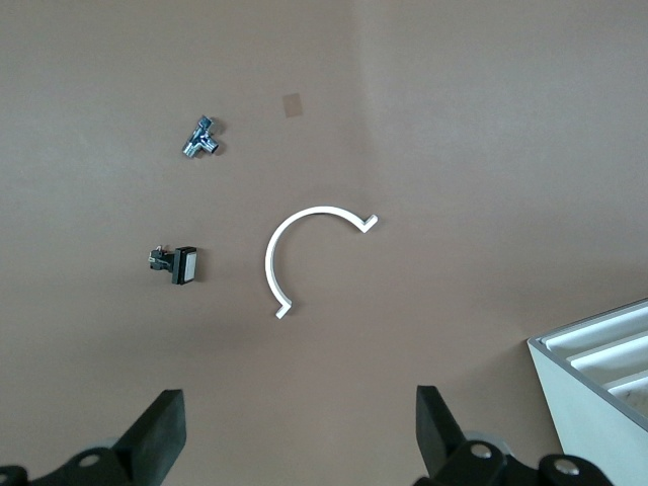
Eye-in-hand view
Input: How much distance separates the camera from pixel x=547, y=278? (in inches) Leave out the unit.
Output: 22.3
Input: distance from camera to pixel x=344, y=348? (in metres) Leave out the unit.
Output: 0.584
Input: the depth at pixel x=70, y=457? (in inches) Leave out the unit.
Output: 24.0
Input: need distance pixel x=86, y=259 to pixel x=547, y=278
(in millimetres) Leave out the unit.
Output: 670
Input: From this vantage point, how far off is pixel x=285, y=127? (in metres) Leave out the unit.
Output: 0.538
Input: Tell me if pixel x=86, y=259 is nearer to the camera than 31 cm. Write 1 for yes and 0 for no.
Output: 0
